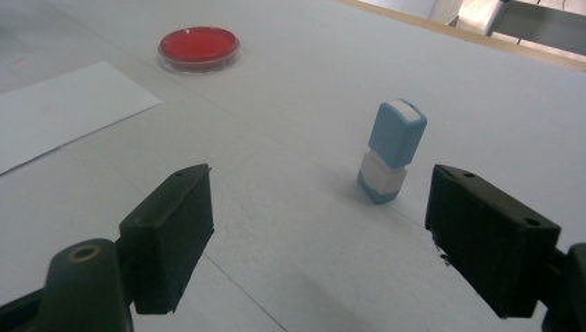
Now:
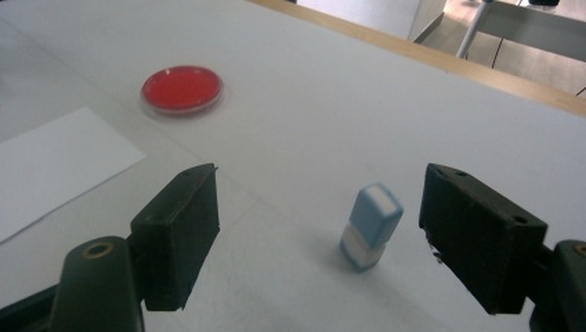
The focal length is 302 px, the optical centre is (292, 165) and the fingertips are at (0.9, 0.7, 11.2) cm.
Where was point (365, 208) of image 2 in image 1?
[386, 120]
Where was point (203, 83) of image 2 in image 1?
[220, 41]
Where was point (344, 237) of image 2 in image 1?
[363, 167]
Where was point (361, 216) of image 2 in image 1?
[381, 134]
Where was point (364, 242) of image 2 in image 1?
[384, 165]
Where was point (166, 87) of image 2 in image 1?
[183, 44]
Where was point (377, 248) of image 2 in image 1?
[399, 170]
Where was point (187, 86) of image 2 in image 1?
[204, 43]
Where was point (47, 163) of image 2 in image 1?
[64, 106]
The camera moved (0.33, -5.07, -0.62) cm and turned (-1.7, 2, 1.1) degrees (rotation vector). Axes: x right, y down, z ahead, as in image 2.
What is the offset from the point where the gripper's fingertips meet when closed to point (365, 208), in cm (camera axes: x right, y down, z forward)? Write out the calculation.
Match in image 1: (386, 120)
Lens distortion: small
With the camera's turn undone = (386, 120) rotated by (1.7, -2, -1.1) degrees = (374, 110)
Parallax in y = 110 - 208 = -98 px
Pixels from centre = 110 - 165 = -55 px
Depth = (focal length · move down - pixels from centre · move ahead) / parallax = (302 · (-5.07) - (-55) · (-0.62)) / (-98) = (-1531.14 - 34.1) / (-98) = -1565.24 / (-98) = 16.0 cm
Right of the camera = (x - centre x) · depth / focal length = (365 - 292) · 16.0 / 302 = 3.9 cm
Down from the camera = (y - centre y) · depth / focal length = (208 - 165) · 16.0 / 302 = 2.3 cm
Offset = (right, down, depth) - fingertips = (3.9, 2.3, 16.0) - (0.9, 0.7, 11.2) = (3.0, 1.6, 4.8) cm
Between the fingers? no
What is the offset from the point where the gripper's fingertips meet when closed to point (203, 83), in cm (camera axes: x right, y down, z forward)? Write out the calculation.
Match in image 1: (220, 41)
Lens distortion: small
With the camera's turn undone = (220, 41) rotated by (1.7, -2, -1.1) degrees = (205, 31)
Parallax in y = 31 - 83 = -52 px
Pixels from centre = 31 - 165 = -134 px
Depth = (focal length · move down - pixels from centre · move ahead) / parallax = (302 · (-5.07) - (-134) · (-0.62)) / (-52) = (-1531.14 - 83.08) / (-52) = -1614.22 / (-52) = 31.0 cm
Right of the camera = (x - centre x) · depth / focal length = (203 - 292) · 31.0 / 302 = -9.1 cm
Down from the camera = (y - centre y) · depth / focal length = (83 - 165) · 31.0 / 302 = -8.4 cm
Offset = (right, down, depth) - fingertips = (-9.1, -8.4, 31.0) - (0.9, 0.7, 11.2) = (-10.0, -9.1, 19.8) cm
Between the fingers? no
